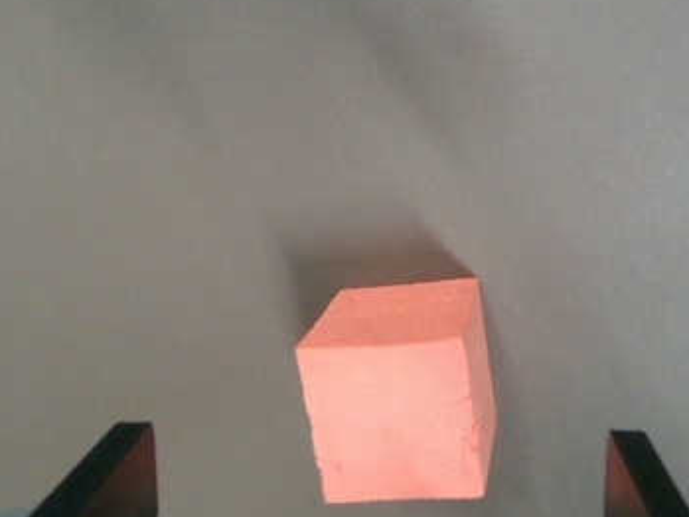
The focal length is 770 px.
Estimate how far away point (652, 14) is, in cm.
27.9
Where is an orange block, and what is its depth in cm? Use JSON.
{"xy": [395, 393], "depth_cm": 26.1}
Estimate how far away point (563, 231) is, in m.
0.301
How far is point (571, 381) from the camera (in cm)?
31.4
